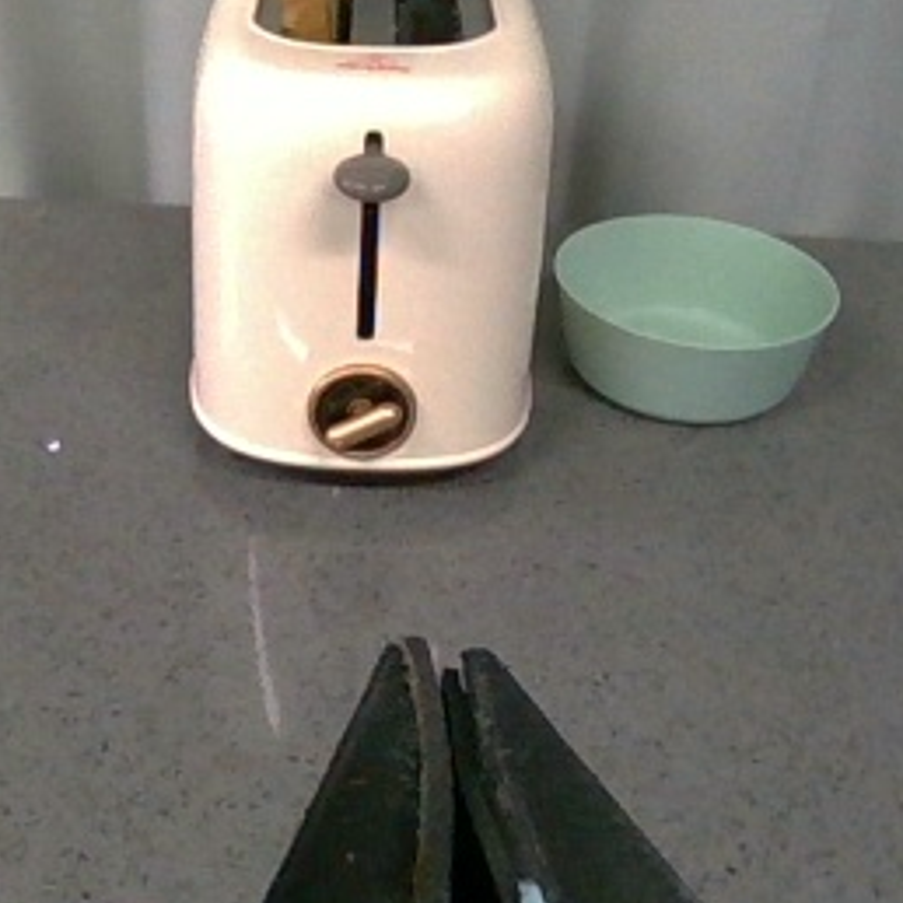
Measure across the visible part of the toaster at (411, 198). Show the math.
True size ≈ 12.2 cm
Edge pixels: (193, 195), (543, 200)
Apparent size = sqrt((543 - 193)^2 + (200 - 195)^2) = 350 px
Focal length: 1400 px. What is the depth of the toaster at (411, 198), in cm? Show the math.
Depth = focal length * true size / apparent size = 1400 * 12.2 / 350 = 48.8 cm
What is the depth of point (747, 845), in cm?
39.6
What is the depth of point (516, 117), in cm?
46.5
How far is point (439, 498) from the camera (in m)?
0.535
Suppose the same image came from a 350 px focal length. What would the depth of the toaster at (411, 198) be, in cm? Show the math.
Depth = focal length * true size / apparent size = 350 * 12.2 / 350 = 12.2 cm
